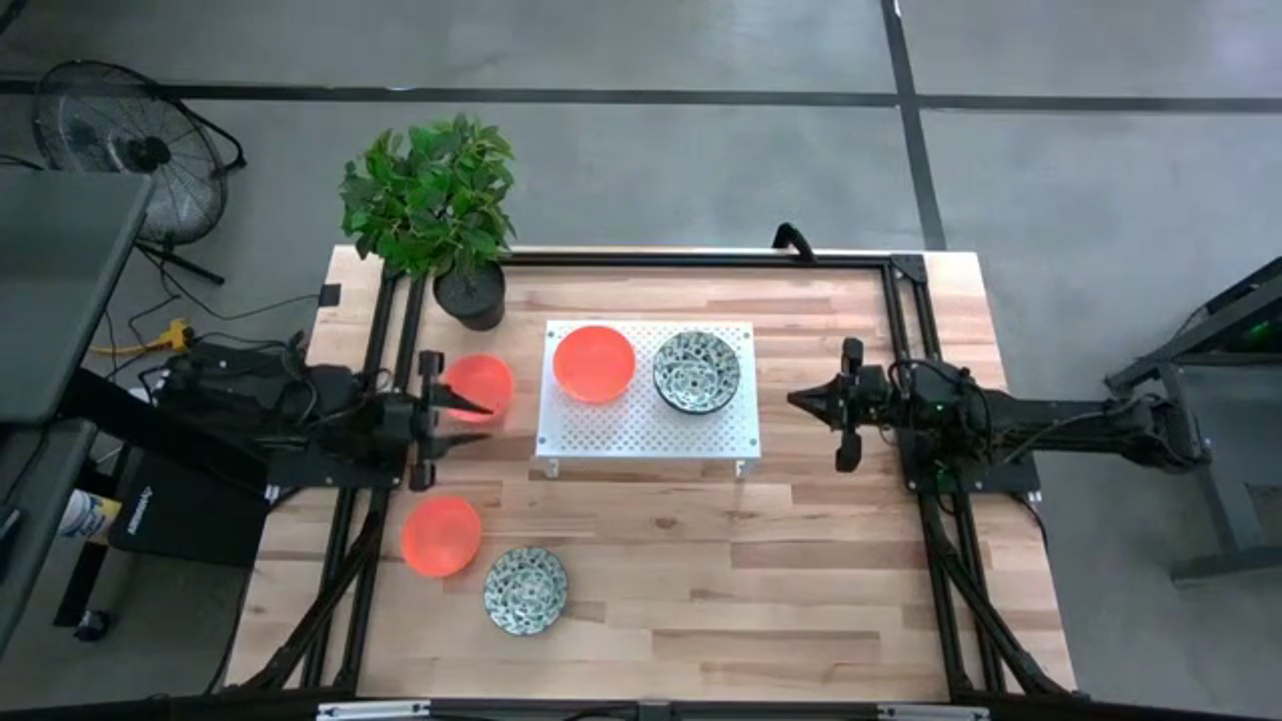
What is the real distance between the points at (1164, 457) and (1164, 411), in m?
0.07
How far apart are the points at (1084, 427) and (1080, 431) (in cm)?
1.3
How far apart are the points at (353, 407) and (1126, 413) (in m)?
0.96
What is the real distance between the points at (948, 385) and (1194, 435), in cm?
32.9
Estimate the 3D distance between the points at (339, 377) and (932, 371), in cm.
72.4
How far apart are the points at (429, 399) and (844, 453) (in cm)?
54.9
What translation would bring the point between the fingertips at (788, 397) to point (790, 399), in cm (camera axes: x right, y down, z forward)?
0.2, 0.3, -0.6
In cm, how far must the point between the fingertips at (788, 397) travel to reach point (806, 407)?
2.9
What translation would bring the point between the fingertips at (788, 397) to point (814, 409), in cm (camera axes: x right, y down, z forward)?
3.5, 1.7, -1.0
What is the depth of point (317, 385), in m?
0.74
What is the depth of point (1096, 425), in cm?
80.4
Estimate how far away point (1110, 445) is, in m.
0.84
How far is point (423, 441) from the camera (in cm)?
81.7
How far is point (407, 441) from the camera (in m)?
0.76
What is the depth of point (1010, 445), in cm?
90.1
